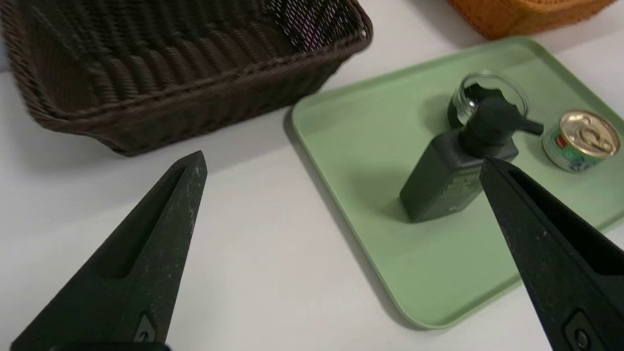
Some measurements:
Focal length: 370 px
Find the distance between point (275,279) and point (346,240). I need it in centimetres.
approx. 7cm
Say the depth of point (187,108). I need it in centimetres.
approx. 32cm
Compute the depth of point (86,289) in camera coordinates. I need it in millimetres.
approx. 69mm
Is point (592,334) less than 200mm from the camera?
yes
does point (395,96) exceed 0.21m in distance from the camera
yes
